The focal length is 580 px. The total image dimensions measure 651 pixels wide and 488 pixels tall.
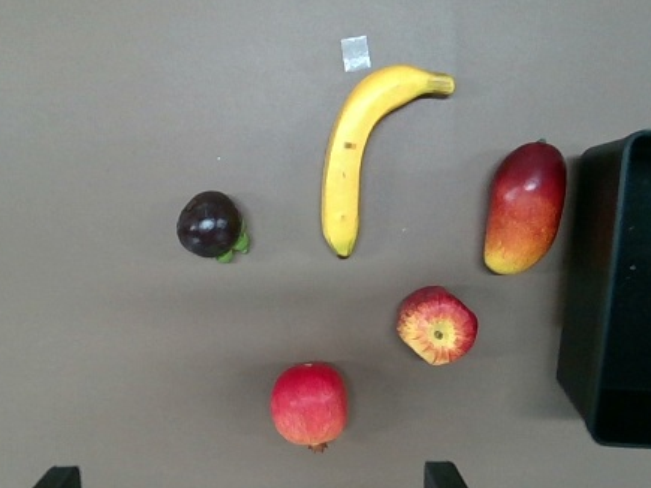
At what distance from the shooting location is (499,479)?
23.92 inches

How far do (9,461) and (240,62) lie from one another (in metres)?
0.503

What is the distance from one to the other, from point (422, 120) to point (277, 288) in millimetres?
215

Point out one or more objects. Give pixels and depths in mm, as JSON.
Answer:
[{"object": "apple", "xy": [436, 325], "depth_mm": 523}, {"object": "banana", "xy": [352, 156], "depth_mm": 526}, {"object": "box", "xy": [587, 268], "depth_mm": 504}]

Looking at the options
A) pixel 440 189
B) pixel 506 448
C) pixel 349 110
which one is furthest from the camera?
pixel 506 448

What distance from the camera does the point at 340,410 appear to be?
0.543 metres

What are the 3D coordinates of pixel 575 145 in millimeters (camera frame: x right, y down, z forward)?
(232, -91, 554)

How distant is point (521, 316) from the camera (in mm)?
581

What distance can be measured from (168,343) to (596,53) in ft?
1.630

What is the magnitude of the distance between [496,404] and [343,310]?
184mm

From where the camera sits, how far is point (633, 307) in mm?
575

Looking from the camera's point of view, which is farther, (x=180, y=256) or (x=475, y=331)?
(x=180, y=256)

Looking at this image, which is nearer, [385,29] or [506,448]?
[385,29]

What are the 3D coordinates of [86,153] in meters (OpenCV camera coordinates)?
(-0.239, -0.090, 0.566)

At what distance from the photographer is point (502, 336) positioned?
58.4 centimetres

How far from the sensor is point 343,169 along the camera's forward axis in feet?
1.728

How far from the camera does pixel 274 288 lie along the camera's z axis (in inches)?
22.95

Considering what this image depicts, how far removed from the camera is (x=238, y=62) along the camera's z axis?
0.550 meters
